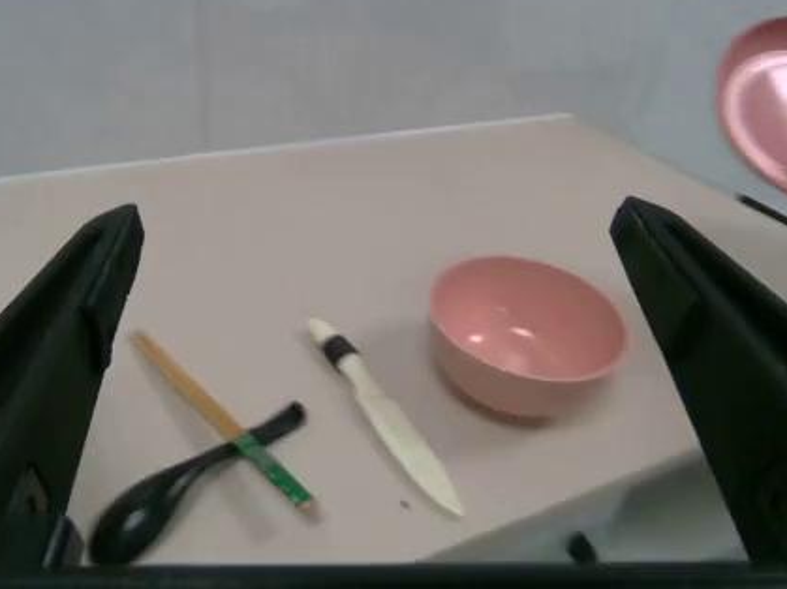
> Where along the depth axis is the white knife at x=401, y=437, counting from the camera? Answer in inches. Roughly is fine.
17 in
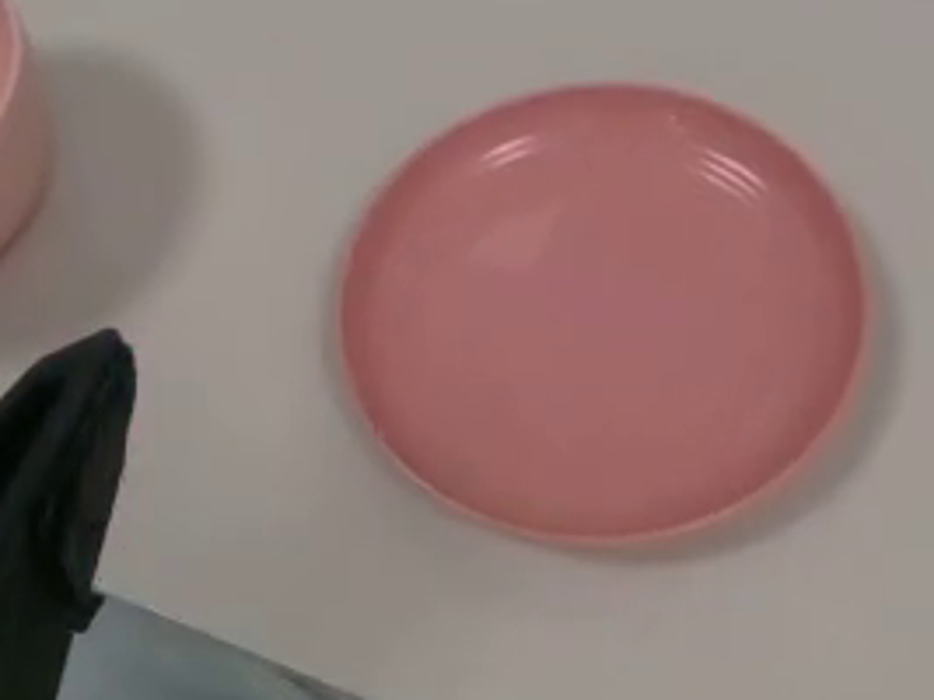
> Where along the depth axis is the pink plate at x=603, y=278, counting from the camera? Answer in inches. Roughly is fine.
15 in
